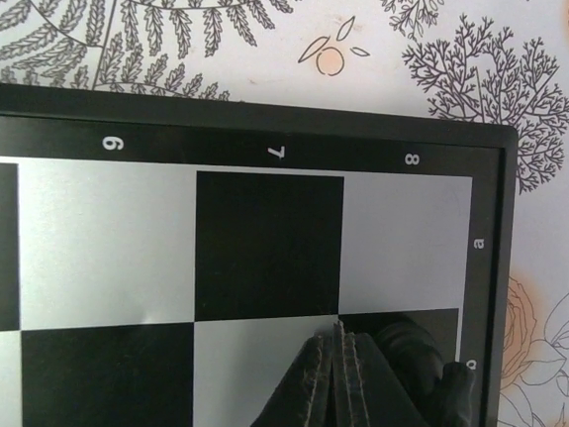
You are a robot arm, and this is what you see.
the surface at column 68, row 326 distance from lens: 0.089 meters.
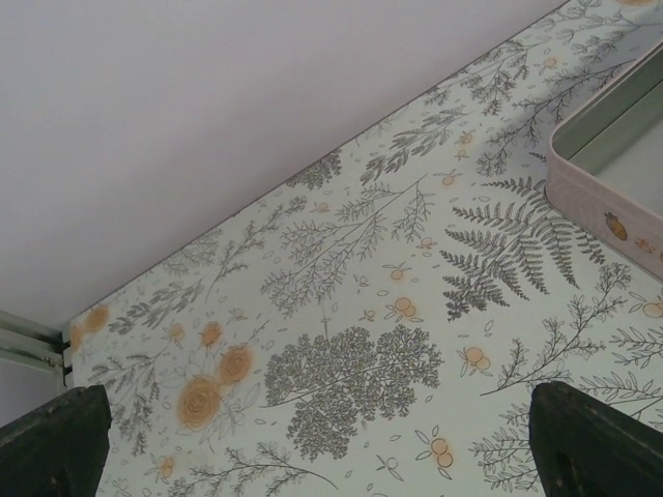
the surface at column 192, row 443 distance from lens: 0.335 meters.
